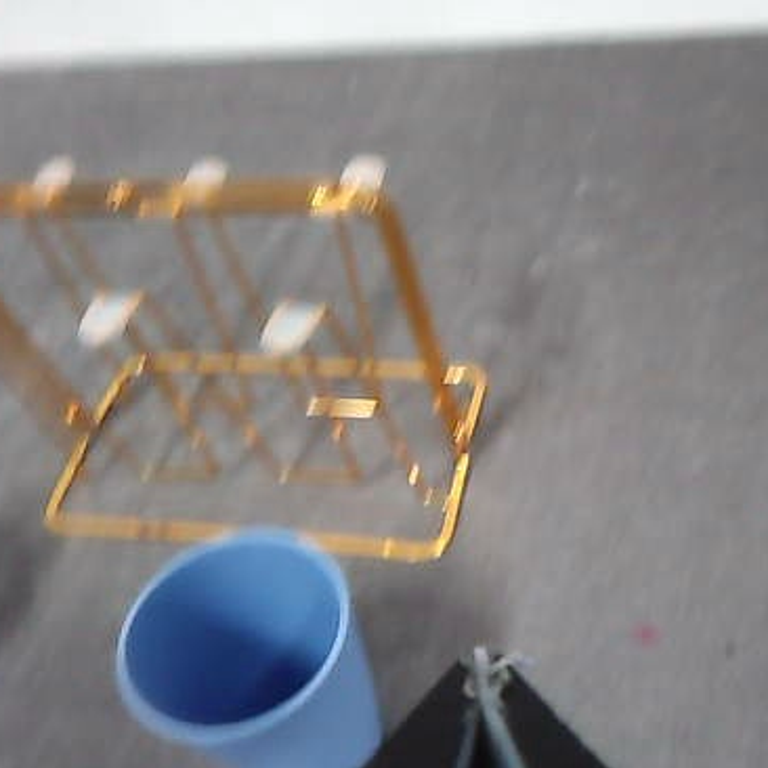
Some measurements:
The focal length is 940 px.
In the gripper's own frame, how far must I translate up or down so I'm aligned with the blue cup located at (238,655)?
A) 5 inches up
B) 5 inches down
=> B
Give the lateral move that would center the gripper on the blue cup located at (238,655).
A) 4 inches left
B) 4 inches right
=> A
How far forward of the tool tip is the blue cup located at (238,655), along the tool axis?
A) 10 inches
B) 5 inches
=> A
